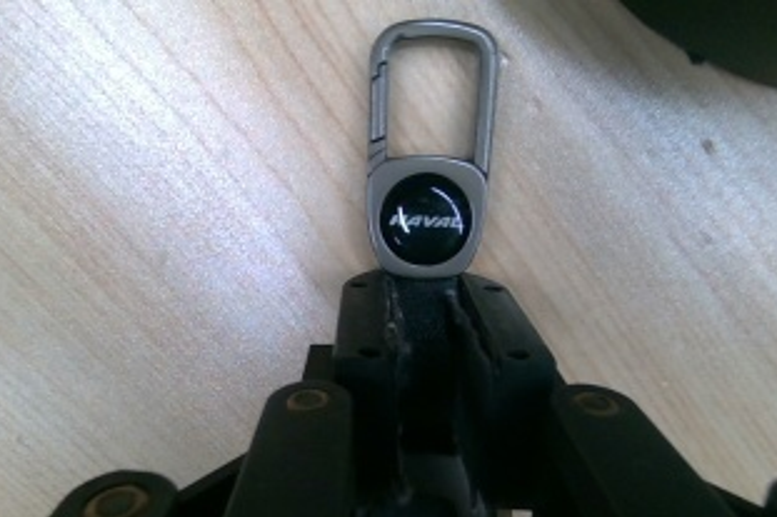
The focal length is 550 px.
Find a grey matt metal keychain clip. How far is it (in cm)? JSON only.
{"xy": [428, 188], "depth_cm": 8.2}
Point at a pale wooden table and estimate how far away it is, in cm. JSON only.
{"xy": [73, 251], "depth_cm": 10.5}
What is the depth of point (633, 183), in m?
0.100
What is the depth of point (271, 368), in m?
0.112
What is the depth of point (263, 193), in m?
0.102
